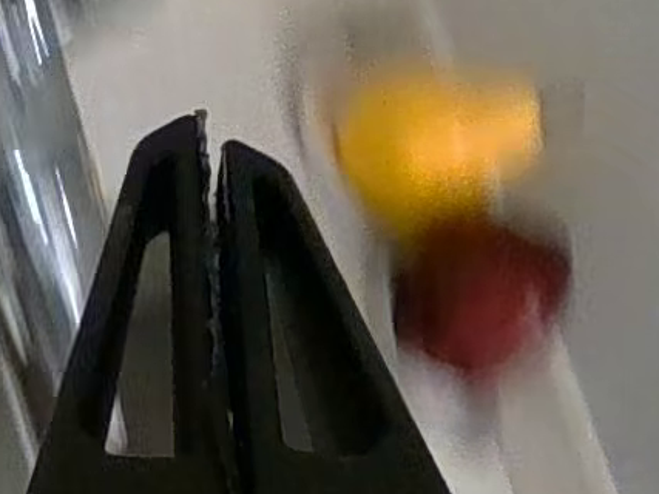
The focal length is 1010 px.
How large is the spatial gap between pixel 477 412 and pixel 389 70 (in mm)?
183

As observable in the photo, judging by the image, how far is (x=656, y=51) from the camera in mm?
543

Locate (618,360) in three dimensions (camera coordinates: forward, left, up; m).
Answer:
(0.568, -0.145, -0.058)

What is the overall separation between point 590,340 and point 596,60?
5.77 inches

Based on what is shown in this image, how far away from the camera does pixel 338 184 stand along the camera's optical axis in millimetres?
518

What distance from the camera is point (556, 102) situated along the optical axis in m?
0.566

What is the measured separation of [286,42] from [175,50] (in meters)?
0.100

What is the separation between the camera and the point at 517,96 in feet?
1.704

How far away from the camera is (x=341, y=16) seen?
58.2 centimetres

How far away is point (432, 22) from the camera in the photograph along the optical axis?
1.939 feet

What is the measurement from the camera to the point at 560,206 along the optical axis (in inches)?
22.50

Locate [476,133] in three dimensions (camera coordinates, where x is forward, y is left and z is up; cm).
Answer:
(51.6, -6.9, 5.6)

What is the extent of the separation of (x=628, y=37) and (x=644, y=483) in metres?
0.230

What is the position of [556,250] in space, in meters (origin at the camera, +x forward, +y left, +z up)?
(0.508, -0.103, -0.001)

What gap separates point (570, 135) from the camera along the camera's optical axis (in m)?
0.565

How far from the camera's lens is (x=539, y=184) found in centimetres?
57.5
